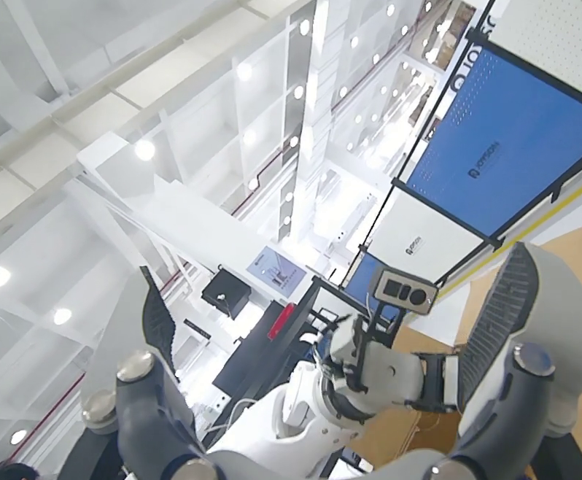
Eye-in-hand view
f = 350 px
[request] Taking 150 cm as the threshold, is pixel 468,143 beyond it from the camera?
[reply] yes
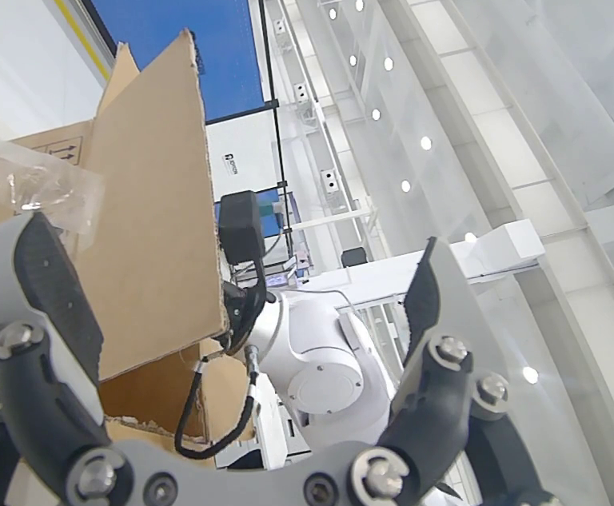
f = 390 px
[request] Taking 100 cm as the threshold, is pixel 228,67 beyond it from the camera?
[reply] yes
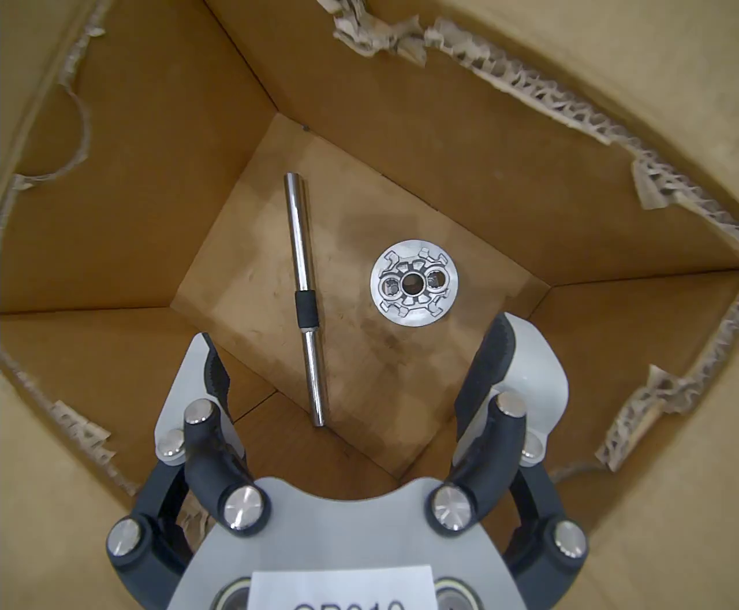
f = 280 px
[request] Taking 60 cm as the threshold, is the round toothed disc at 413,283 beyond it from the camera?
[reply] no
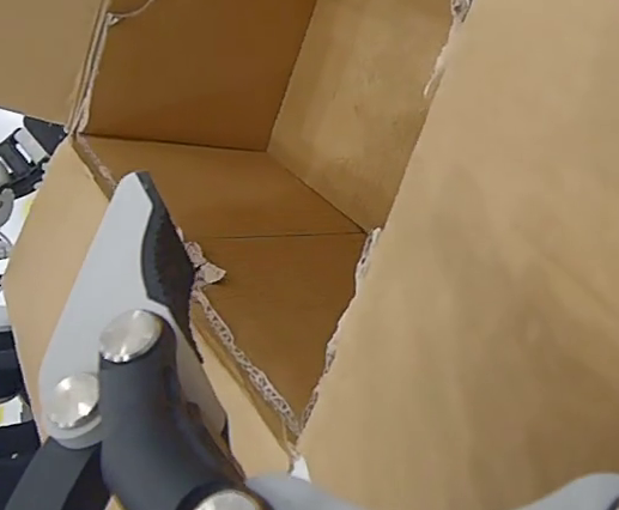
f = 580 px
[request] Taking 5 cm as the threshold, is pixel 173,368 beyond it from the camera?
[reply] yes
